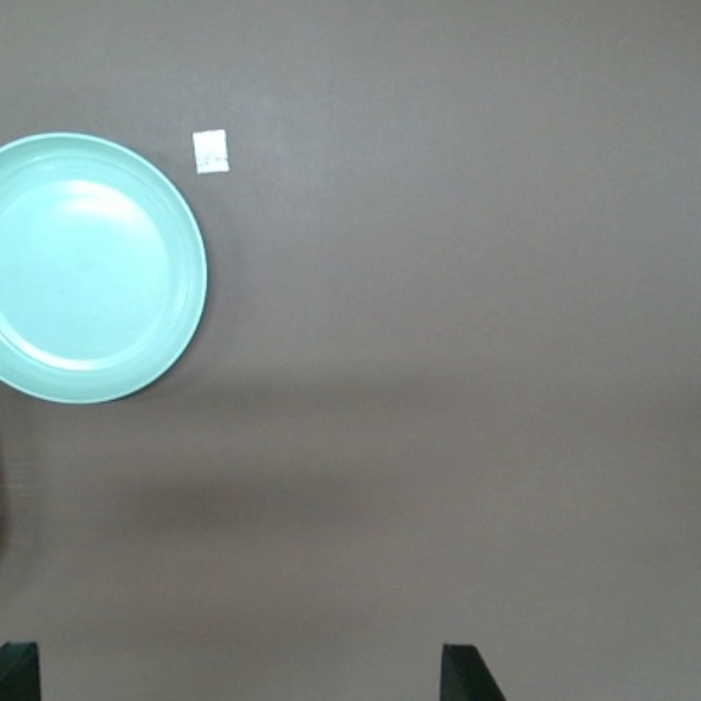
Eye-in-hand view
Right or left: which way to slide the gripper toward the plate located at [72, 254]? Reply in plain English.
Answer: Aligning the TCP with the plate located at [72, 254] requires a shift to the left.
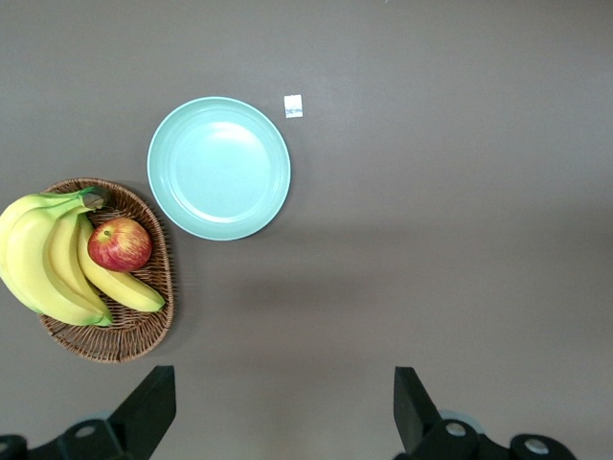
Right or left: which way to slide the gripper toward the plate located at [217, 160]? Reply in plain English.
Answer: Aligning the TCP with the plate located at [217, 160] requires a shift to the left.
